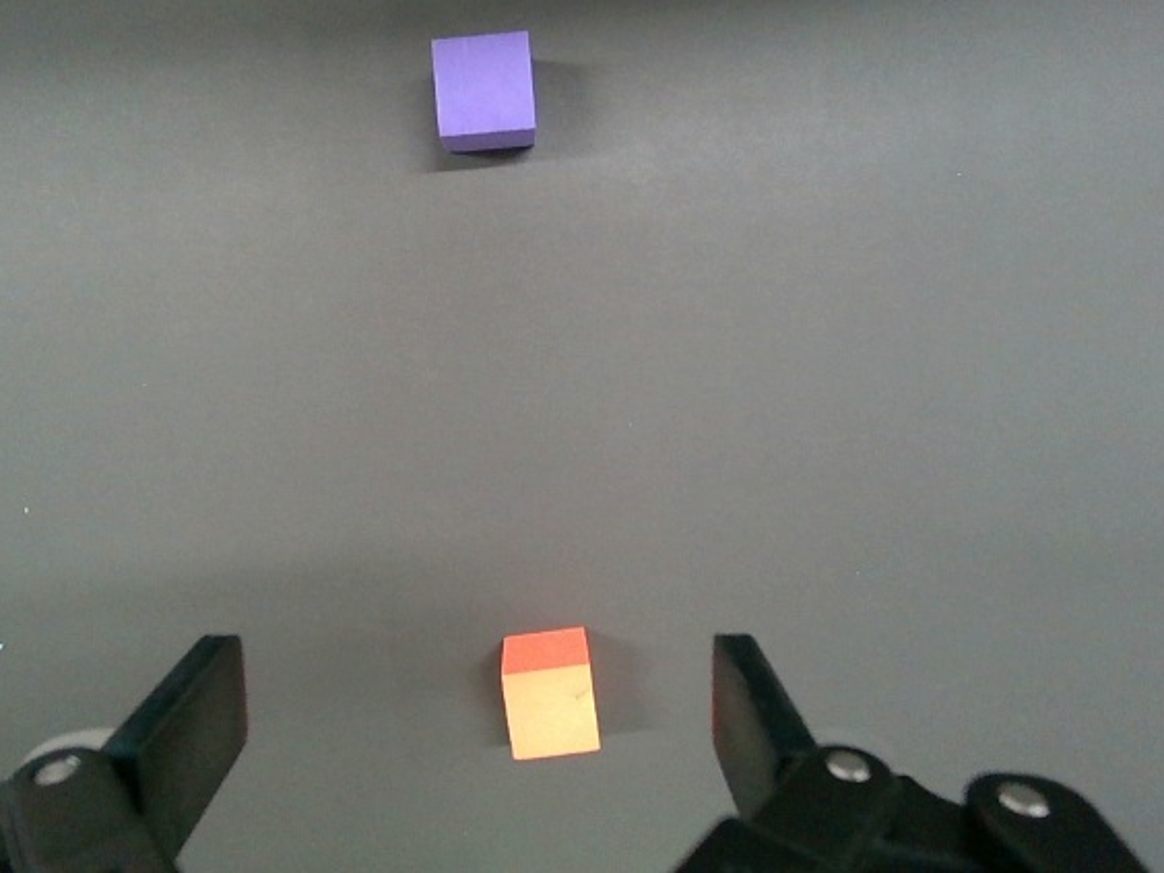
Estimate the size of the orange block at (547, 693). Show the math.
True size ≈ 8.3 cm
Edges: (540, 633), (556, 755)
Size in the image = √((556 − 540)² + (755 − 633)²) = 123 px
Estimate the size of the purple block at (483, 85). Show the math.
True size ≈ 7.1 cm
Edges: (480, 36), (488, 151)
Size in the image = √((488 − 480)² + (151 − 36)²) = 115 px
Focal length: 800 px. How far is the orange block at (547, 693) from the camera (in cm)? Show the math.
Distance = focal length × true size ÷ size in the image = 800 × 8.3 ÷ 123 = 54.0 cm
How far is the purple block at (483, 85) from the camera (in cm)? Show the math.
Distance = focal length × true size ÷ size in the image = 800 × 7.1 ÷ 115 = 49.4 cm
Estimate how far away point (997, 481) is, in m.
0.581
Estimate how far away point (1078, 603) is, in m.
0.590
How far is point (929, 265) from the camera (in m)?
0.565
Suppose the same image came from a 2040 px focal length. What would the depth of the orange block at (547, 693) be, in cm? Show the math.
Distance = focal length × true size ÷ size in the image = 2040 × 8.3 ÷ 123 = 137.7 cm
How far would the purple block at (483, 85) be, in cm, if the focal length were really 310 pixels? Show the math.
Distance = focal length × true size ÷ size in the image = 310 × 7.1 ÷ 115 = 19.1 cm
